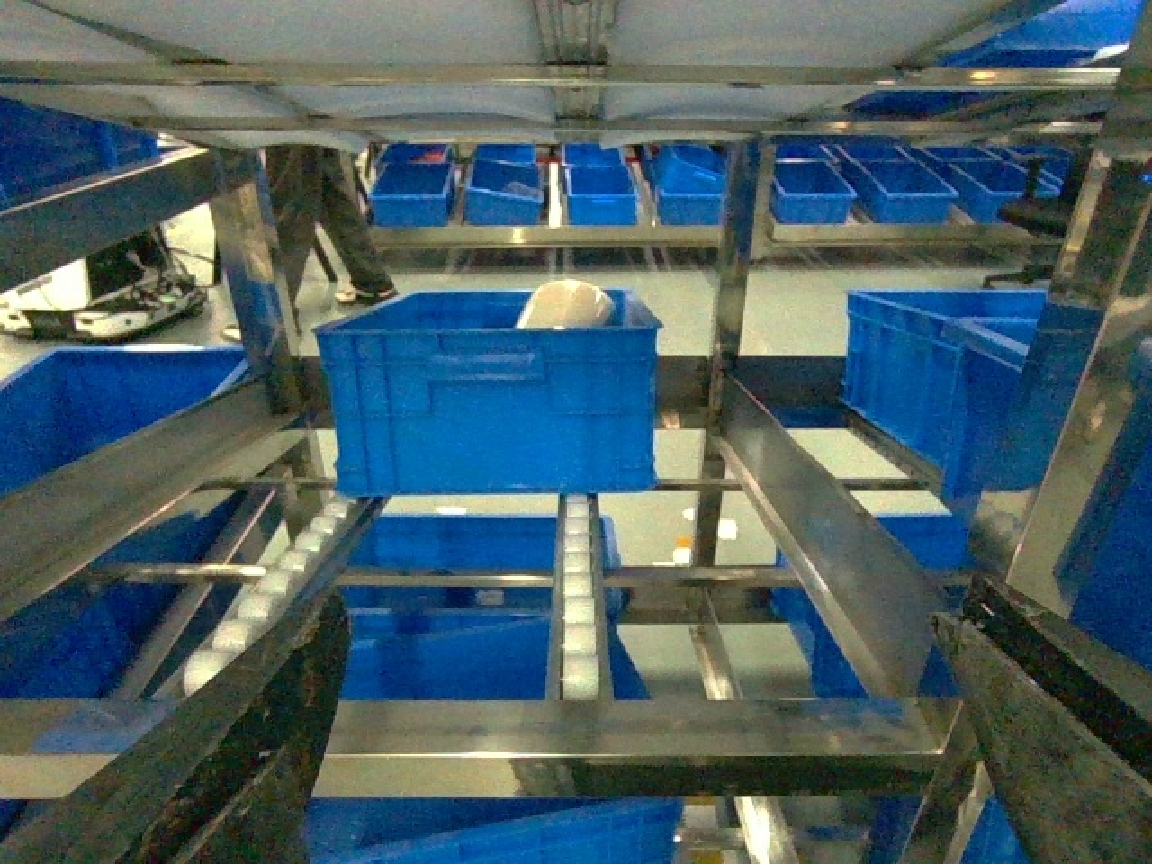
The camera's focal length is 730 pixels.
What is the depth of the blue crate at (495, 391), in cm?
67.6
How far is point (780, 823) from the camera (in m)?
0.808
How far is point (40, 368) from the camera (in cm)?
108.9
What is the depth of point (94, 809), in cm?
6.3
